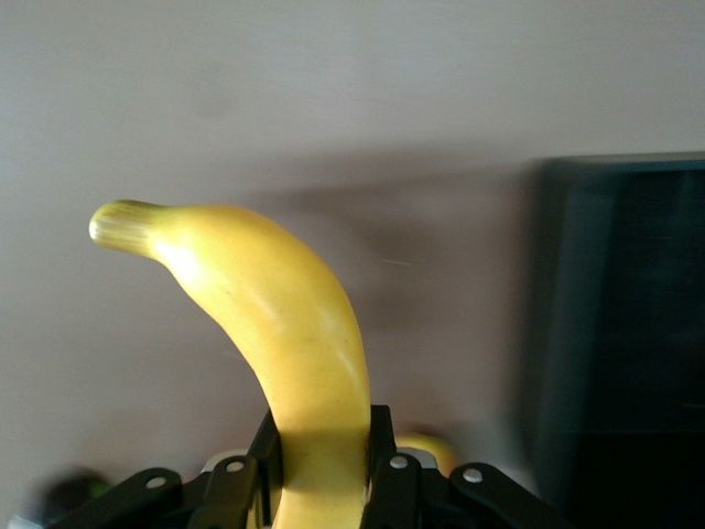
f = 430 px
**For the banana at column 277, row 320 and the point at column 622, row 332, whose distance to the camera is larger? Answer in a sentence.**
Between the banana at column 277, row 320 and the point at column 622, row 332, the one lying at greater depth is the point at column 622, row 332.

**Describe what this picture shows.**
A yellow banana stands upright between the black jaws of a gripper, with a pale wall and a dark boxy object behind it.

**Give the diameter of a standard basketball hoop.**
18 inches (about 46 cm)

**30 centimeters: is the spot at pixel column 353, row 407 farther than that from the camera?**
No

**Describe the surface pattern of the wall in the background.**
Plain, with blurry shadows

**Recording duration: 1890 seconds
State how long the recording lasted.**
The recording lasted 1890 seconds.

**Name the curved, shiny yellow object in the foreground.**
It is a banana.

